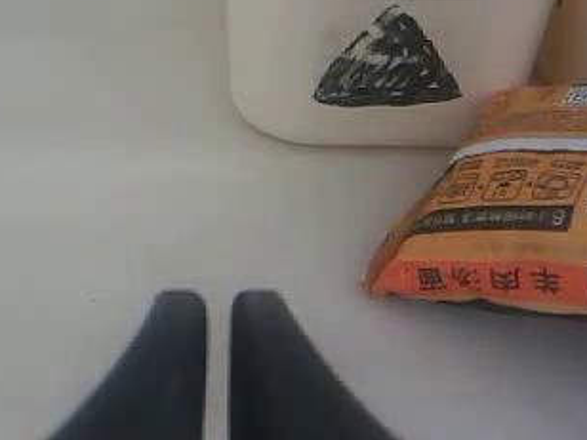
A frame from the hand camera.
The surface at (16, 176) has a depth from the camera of 0.442 m.
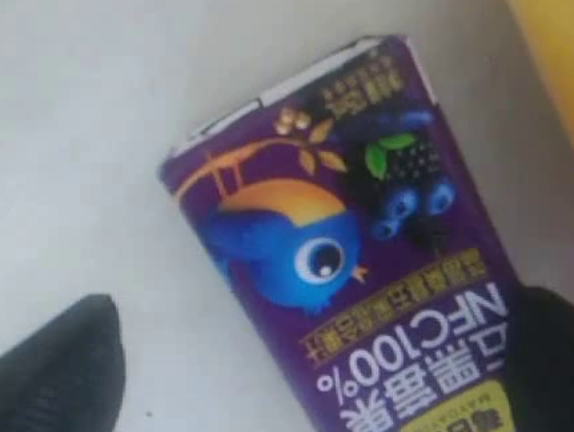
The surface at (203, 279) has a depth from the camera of 0.152 m.
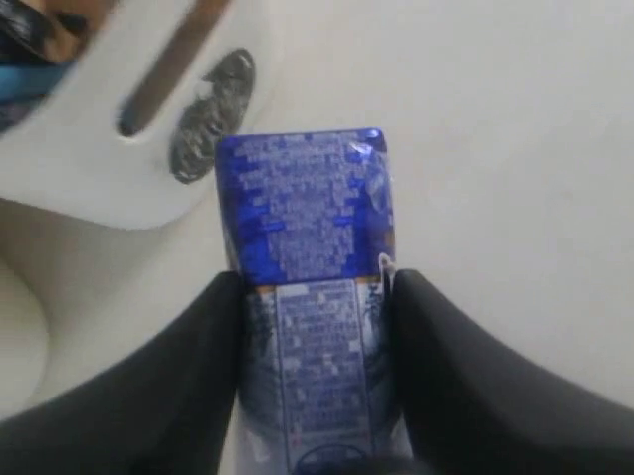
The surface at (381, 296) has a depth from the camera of 0.114 m.
